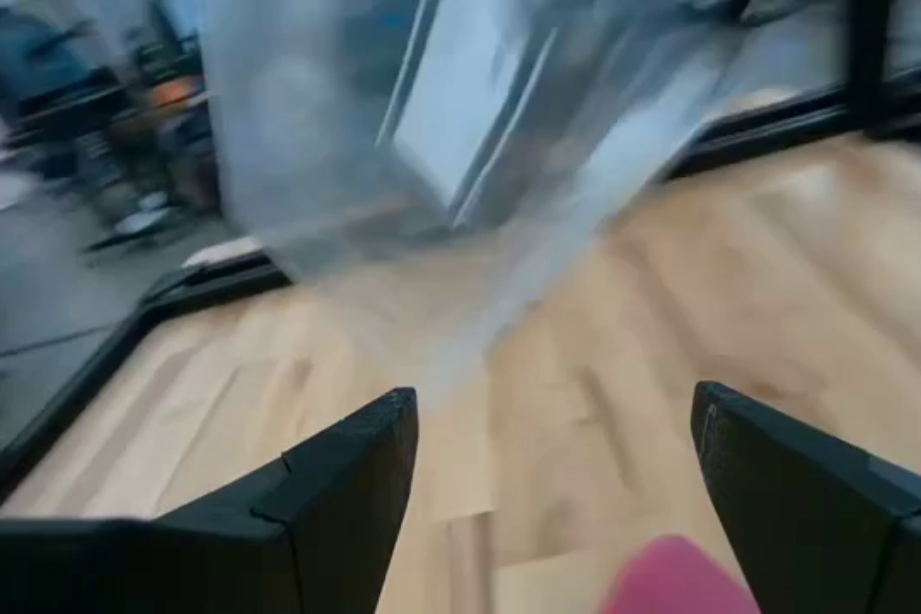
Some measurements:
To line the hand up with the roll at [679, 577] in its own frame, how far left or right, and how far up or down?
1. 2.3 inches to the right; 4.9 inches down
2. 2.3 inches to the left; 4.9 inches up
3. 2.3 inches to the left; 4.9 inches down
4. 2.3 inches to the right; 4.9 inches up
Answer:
1.
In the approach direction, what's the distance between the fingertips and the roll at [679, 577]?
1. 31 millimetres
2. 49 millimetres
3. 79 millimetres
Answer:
3.
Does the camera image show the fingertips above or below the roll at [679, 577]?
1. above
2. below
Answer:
1.
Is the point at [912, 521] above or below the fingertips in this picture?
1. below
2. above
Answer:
1.
